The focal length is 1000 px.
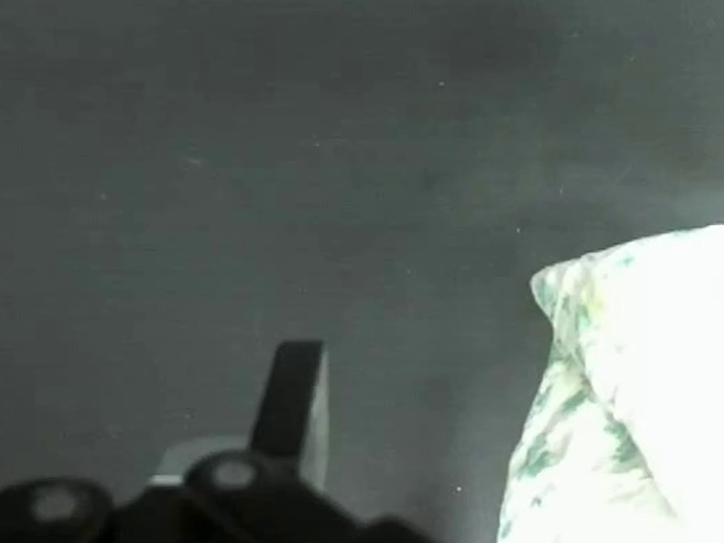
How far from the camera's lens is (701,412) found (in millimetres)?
327

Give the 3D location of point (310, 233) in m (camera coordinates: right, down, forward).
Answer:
(-0.026, -0.019, 0.519)

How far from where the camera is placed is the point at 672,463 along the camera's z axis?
331mm

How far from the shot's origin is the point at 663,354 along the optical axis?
0.34 meters

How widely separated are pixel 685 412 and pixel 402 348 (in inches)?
9.42

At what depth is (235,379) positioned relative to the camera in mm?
572

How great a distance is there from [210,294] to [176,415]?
9.0cm

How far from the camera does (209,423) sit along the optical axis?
23.25 inches

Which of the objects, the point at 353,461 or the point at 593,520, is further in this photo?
the point at 353,461

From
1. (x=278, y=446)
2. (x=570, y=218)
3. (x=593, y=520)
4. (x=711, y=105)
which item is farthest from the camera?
(x=570, y=218)

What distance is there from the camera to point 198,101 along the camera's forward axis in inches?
19.02

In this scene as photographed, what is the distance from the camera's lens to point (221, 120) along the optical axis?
0.49 m

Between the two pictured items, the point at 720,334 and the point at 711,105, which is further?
the point at 711,105

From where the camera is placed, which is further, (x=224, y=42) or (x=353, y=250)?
(x=353, y=250)

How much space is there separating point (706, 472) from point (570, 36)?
0.715ft

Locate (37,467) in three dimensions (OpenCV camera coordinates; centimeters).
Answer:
(-19.6, 11.9, 61.7)

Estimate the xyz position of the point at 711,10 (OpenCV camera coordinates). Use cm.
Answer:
(15.7, -11.8, 44.3)

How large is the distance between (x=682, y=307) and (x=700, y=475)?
2.22 inches

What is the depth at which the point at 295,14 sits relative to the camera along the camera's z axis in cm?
45.7

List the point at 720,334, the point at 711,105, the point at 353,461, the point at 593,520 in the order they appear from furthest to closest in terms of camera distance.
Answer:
the point at 353,461
the point at 711,105
the point at 593,520
the point at 720,334

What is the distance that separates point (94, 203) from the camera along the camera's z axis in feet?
1.70

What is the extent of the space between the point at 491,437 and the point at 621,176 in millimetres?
180

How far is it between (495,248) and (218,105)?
0.16 m
